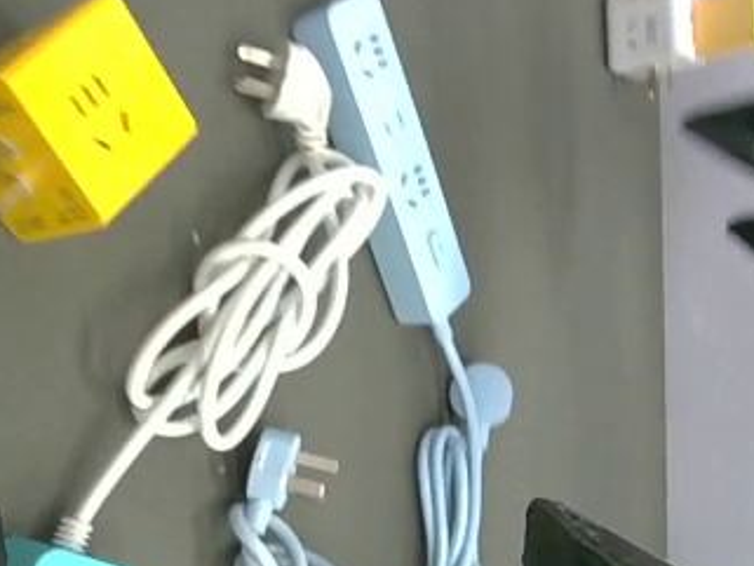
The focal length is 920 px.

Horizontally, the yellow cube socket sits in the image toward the left.
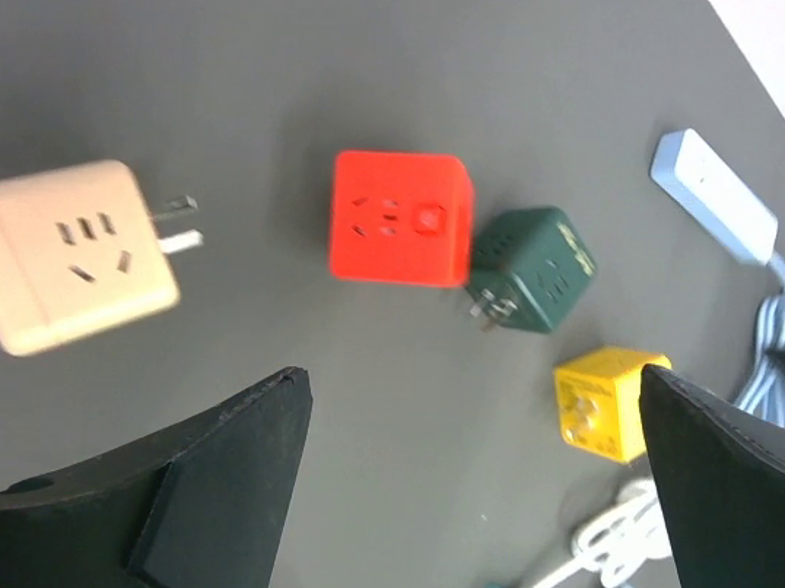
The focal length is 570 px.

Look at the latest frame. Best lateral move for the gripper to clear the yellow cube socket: left.
